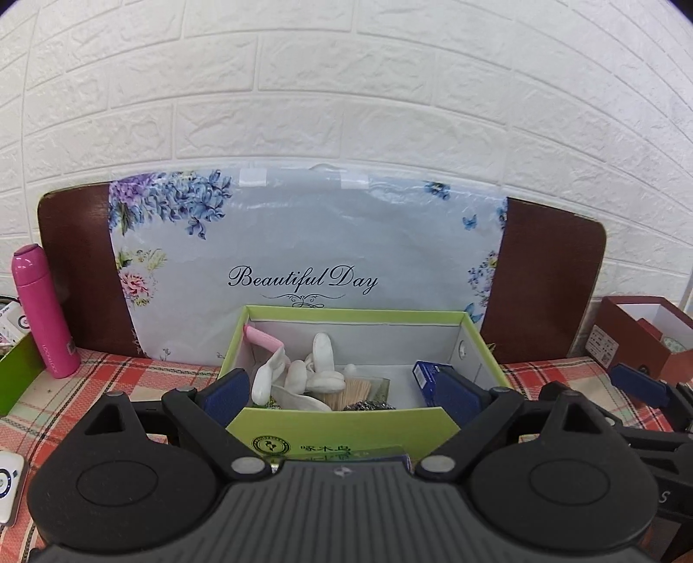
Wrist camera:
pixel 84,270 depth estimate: 33.6 cm
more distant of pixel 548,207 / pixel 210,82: pixel 548,207
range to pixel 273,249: 34.1 cm
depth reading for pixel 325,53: 26.9 cm
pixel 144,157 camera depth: 30.2 cm
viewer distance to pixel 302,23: 24.9 cm
